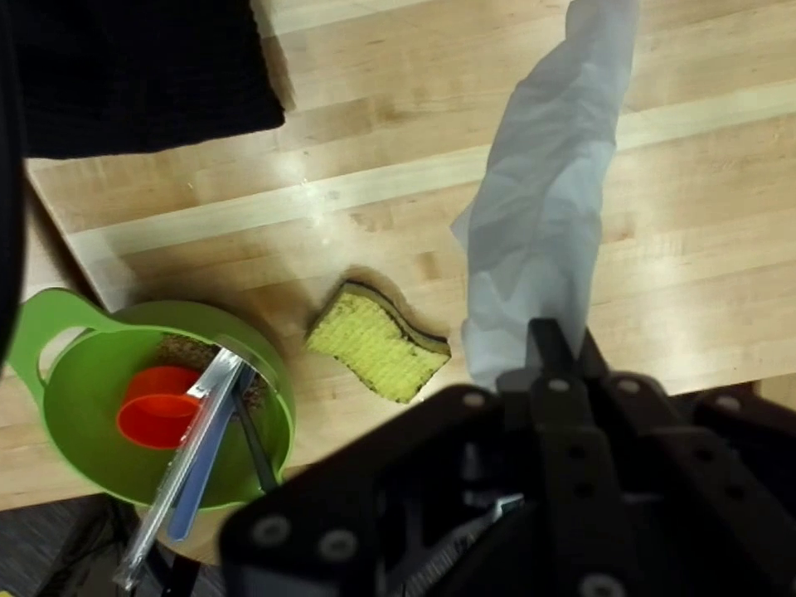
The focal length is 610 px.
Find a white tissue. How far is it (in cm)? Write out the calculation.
Location: (527, 230)
Endpoints: (482, 179), (601, 200)
Apparent size = √((601 − 482)² + (200 − 179)²) = 121 px
Physical size ≈ 3.5 cm
Depth = focal length × physical size / apparent size = 610 × 3.5 / 121 = 17.6 cm
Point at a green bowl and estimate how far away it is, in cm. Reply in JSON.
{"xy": [110, 351], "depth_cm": 48.9}
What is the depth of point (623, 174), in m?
0.477
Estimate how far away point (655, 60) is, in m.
0.435
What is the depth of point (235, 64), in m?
0.390
